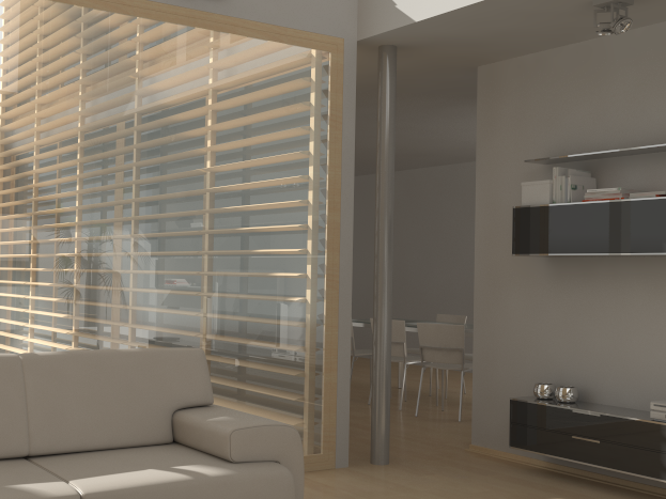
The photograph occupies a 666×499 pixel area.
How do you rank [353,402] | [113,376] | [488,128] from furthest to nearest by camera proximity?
[353,402], [488,128], [113,376]

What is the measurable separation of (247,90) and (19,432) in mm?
2525

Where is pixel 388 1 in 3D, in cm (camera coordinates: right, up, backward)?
(34, 151, -579)

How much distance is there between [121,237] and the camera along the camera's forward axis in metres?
5.11

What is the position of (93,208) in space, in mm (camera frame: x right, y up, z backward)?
(-1274, 216, -5024)

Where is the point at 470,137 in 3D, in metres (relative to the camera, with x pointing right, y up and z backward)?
(1.46, 1.19, -10.09)

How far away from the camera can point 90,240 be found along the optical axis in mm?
5013

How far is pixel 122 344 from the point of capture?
5111mm

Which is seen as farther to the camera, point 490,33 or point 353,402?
point 353,402

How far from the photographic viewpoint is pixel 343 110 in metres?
5.97

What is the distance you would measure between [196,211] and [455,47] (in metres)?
2.08

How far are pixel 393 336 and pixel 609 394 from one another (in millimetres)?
3173

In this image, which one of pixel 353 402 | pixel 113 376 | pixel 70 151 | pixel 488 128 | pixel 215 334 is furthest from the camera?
pixel 353 402

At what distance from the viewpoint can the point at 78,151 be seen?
498cm

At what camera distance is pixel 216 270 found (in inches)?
214

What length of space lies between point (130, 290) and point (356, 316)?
9148 millimetres

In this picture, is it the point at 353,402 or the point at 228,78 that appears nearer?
the point at 228,78

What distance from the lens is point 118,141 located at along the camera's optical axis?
511cm

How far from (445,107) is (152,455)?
16.9 ft

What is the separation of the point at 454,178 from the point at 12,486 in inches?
381

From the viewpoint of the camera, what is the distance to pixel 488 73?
21.7 feet

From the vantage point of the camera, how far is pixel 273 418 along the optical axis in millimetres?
5654

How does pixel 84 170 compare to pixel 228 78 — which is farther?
pixel 228 78
